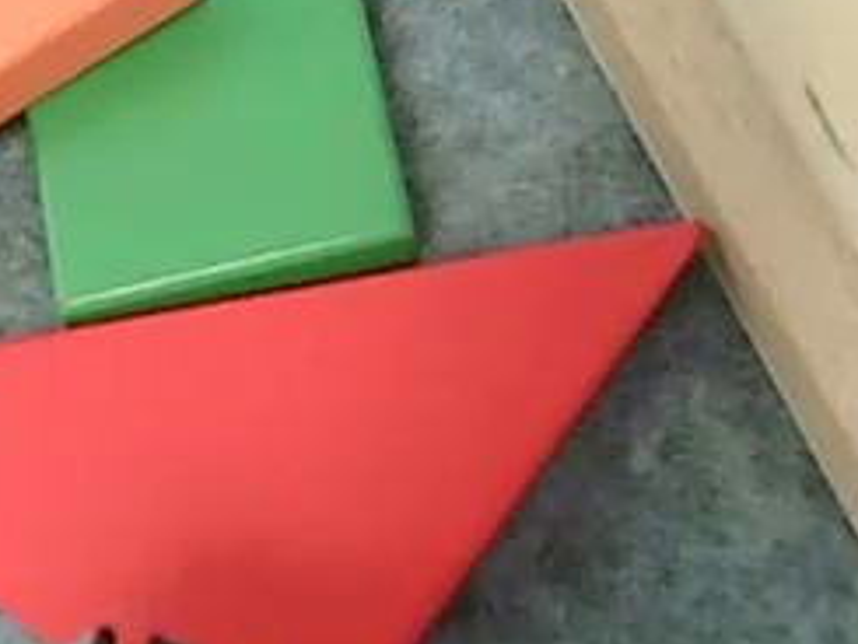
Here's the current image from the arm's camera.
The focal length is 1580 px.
If you crop this photo a little at a time from the bottom edge, which of the red triangle or the green square gets cut off first?
=> the red triangle
Which half of the photo could you skip when looking for the red triangle, right or left?
=> right
